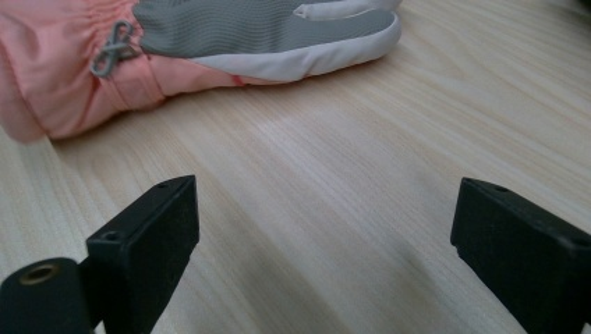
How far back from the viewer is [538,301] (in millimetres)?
64

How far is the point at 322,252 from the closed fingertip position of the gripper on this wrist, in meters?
0.026

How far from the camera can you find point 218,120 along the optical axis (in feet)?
0.502

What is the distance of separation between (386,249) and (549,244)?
6.2cm

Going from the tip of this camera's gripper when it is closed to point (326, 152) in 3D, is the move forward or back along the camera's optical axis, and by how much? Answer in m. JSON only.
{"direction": "forward", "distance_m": 0.029}

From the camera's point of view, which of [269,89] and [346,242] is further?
[269,89]

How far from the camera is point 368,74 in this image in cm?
16.4

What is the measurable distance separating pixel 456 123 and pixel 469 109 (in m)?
0.012

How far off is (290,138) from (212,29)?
2.47 inches

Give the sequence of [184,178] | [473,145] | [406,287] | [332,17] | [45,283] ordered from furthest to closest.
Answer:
[332,17] → [473,145] → [406,287] → [184,178] → [45,283]

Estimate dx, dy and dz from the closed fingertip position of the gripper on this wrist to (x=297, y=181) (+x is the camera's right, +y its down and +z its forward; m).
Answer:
(-0.008, -0.002, 0.022)

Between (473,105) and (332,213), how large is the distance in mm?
93

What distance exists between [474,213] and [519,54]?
135 mm

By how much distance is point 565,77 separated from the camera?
0.516 ft

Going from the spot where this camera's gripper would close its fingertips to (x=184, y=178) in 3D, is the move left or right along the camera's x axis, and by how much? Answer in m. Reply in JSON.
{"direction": "left", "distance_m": 0.040}

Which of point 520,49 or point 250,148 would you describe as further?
point 520,49

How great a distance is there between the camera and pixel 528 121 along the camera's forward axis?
0.145 meters

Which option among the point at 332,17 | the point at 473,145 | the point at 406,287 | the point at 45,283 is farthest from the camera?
the point at 332,17

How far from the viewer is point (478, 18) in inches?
7.17

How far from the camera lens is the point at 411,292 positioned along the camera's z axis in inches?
4.35

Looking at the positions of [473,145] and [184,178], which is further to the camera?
[473,145]

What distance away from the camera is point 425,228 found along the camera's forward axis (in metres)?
0.122

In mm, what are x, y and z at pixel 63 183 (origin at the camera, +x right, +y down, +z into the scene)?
(-108, 7, 140)

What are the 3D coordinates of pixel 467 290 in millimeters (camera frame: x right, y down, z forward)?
(63, 45, 110)

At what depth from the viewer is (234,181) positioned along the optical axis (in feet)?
0.447

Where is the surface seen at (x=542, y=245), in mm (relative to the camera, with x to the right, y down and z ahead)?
(52, 16, 63)

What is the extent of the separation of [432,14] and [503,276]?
16.9cm
